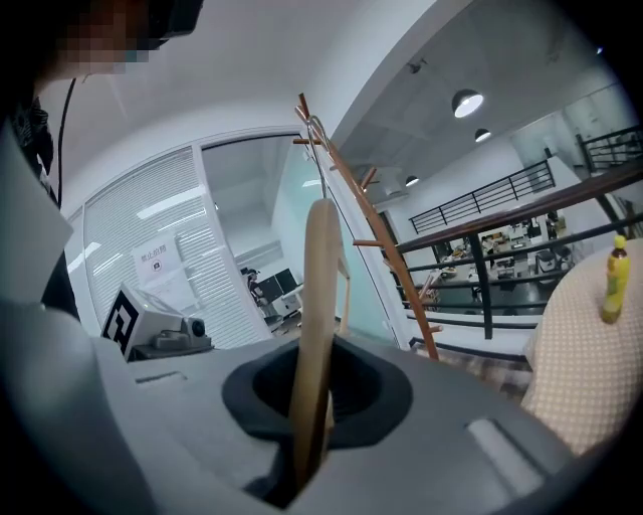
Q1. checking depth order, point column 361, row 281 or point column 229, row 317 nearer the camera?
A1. point column 229, row 317

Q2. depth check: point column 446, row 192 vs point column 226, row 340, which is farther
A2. point column 446, row 192

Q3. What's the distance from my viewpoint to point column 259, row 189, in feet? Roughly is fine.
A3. 12 feet

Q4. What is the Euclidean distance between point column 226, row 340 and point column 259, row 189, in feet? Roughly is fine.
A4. 12 feet

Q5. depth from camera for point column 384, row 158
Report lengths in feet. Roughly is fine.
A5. 15 feet

